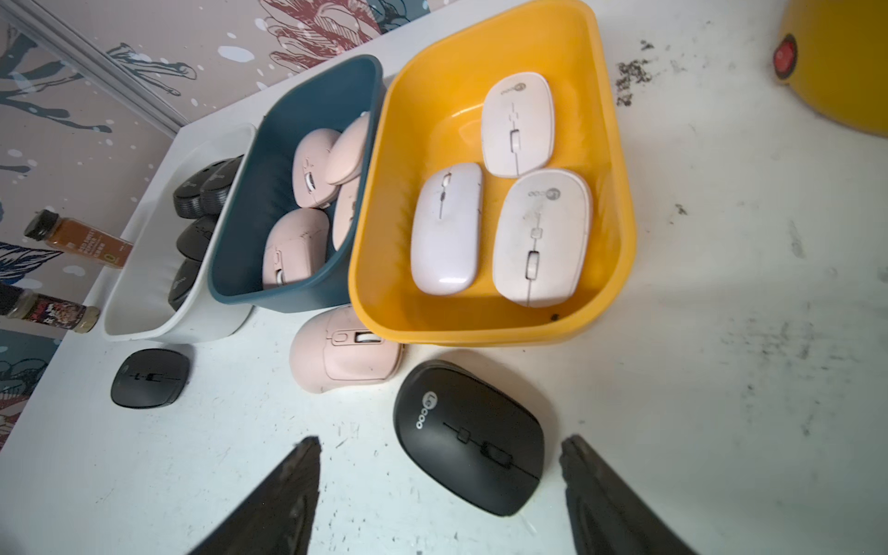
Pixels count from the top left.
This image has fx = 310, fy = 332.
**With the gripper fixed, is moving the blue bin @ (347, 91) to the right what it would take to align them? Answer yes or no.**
Yes

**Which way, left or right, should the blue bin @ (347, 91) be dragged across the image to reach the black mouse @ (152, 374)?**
Left

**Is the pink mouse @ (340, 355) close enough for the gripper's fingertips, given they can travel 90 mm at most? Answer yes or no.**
No

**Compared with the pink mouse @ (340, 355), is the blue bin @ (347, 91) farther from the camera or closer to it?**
Farther

